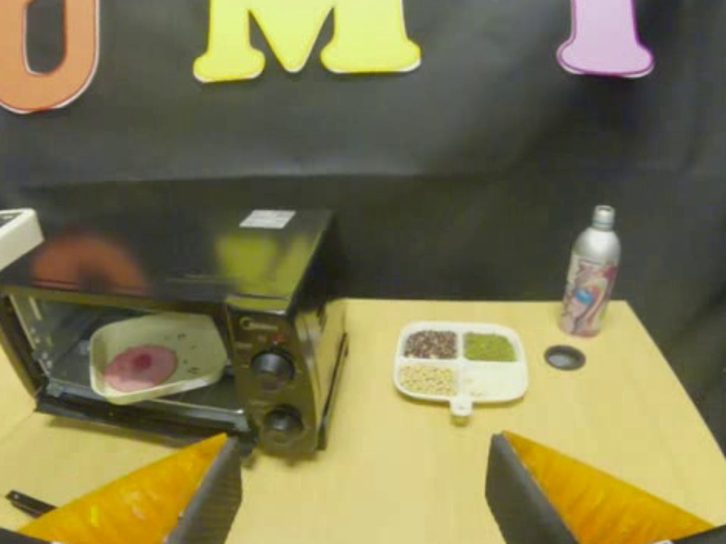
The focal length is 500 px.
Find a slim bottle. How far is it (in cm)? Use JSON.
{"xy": [593, 255], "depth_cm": 59.5}
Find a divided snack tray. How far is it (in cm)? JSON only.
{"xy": [436, 376], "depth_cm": 55.6}
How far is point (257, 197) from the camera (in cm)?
83.2
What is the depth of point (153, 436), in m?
0.479
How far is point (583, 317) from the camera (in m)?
0.621
